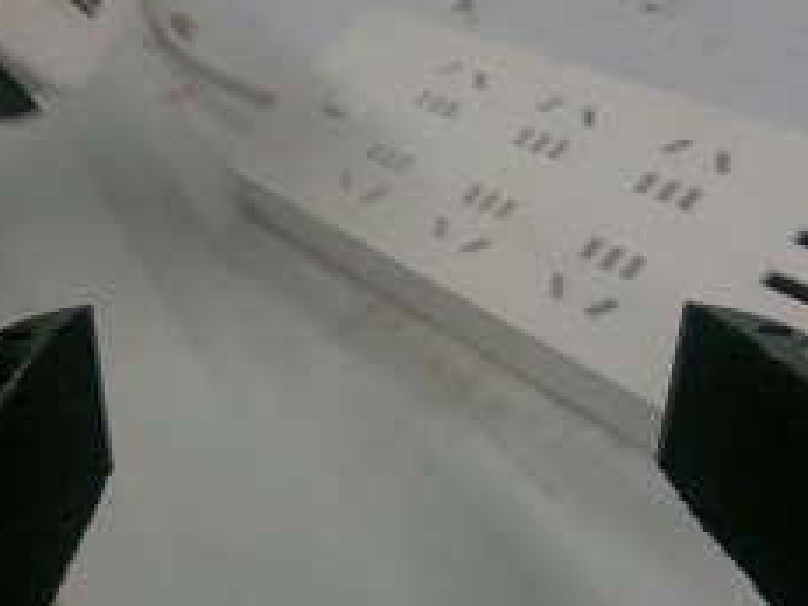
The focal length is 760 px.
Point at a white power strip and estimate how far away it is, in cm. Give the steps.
Position in the image: (550, 201)
Opposite edges: (561, 394), (651, 92)
Size in pixels = sqrt((651 - 561)**2 + (394 - 92)**2) = 315 px
Real size ~ 9.4 cm
Distance = focal length * real size / size in pixels = 760 * 9.4 / 315 = 22.7 cm
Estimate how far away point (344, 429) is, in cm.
24.1
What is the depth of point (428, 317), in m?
0.245
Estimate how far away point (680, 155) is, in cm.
20.8
